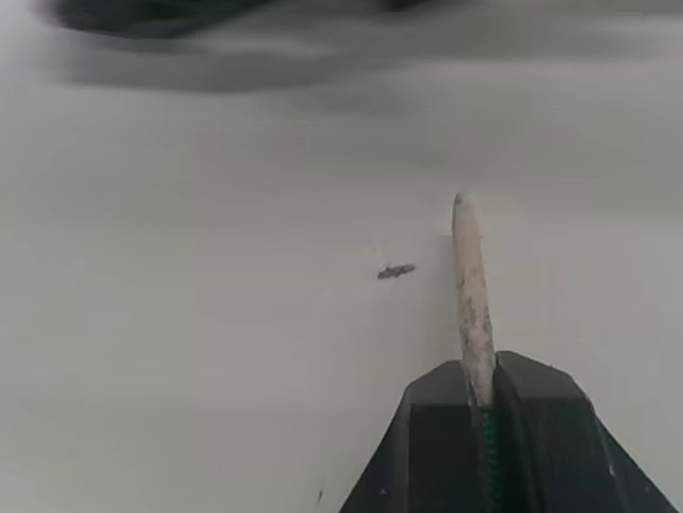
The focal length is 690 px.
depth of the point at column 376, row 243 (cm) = 14
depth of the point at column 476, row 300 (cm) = 11
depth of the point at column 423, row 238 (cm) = 14
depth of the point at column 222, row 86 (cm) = 18
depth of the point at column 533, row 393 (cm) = 7
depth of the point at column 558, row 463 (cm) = 6
